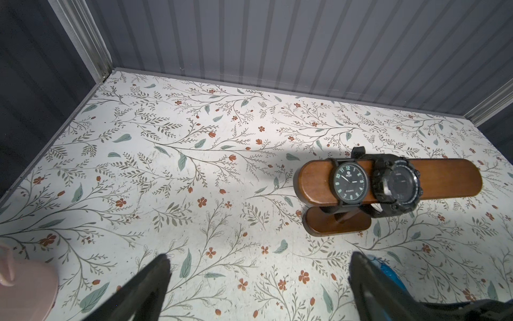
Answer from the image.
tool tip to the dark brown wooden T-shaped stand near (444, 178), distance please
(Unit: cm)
Approximately 26.0 cm
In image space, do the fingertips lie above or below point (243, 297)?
Above
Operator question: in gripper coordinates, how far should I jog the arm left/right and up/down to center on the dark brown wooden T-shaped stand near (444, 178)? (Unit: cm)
22.8 cm to the right; 2.8 cm down
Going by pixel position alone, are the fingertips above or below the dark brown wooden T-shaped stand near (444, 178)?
Below
